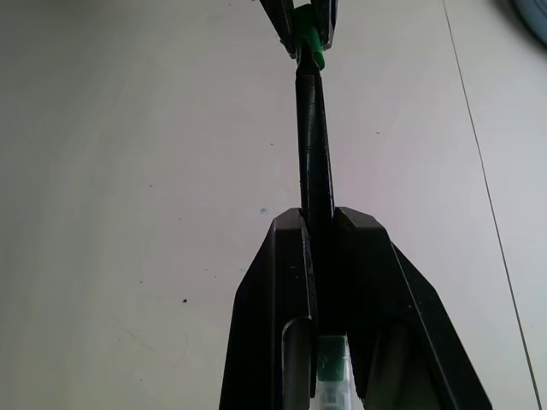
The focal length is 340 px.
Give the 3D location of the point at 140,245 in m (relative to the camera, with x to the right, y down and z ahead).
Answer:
(-0.068, 0.022, 0.177)

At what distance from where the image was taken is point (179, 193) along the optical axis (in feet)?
0.646

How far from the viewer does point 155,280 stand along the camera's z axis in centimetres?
17.3

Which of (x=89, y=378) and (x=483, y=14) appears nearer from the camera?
(x=89, y=378)

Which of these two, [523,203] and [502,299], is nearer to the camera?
[502,299]

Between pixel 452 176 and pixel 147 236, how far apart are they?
252 millimetres

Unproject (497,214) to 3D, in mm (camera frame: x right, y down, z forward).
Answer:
(198, 9, 289)

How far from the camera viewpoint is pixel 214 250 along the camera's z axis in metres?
0.190

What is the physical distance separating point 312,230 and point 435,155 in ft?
0.816

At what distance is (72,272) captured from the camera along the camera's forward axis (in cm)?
16.1

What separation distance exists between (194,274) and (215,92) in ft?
0.420

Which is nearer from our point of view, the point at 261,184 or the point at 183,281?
the point at 183,281

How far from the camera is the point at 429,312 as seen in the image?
62mm

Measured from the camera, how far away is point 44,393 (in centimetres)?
14.0

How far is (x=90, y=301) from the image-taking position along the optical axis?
15.9 centimetres

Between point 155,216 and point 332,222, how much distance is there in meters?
0.125

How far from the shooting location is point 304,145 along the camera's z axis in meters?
0.098

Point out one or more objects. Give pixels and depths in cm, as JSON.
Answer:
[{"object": "marker", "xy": [314, 128], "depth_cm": 10.0}, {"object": "cap", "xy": [308, 35], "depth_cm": 11.4}]
